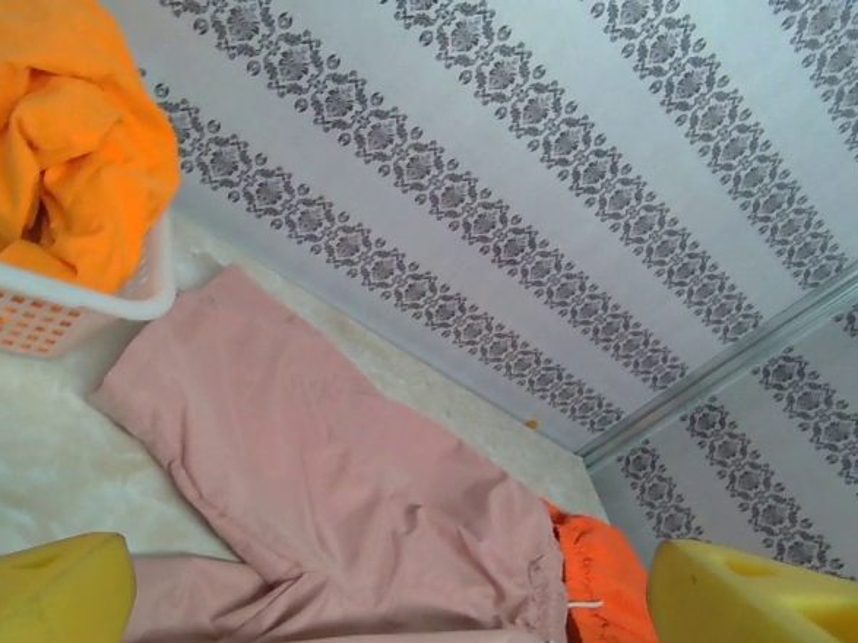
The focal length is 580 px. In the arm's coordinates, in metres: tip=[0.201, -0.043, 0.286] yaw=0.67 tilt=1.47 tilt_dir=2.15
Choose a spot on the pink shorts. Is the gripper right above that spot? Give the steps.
Pink shorts: at (338, 499)
Spot straight below the gripper: below the picture
Offset right in the picture: about 0.176 m
Offset up in the picture: about 0.302 m
Picture right, in the arm's axes = (cos(yaw), sin(yaw)) = (cos(0.67), sin(0.67)) = (0.784, 0.621)
Picture up, in the arm's axes = (-sin(yaw), cos(yaw)) = (-0.621, 0.784)
Move = offset right * picture right + offset up * picture up = 0.176 * (0.784, 0.621) + 0.302 * (-0.621, 0.784) = (-0.050, 0.346) m
Goal = tip + move = (0.201, -0.043) + (-0.050, 0.346) = (0.151, 0.303) m
Length of the move = sqrt((-0.050)^2 + 0.346^2) = 0.350 m
Lined up (within 0.02 m)? 0.350 >= 0.02, so no
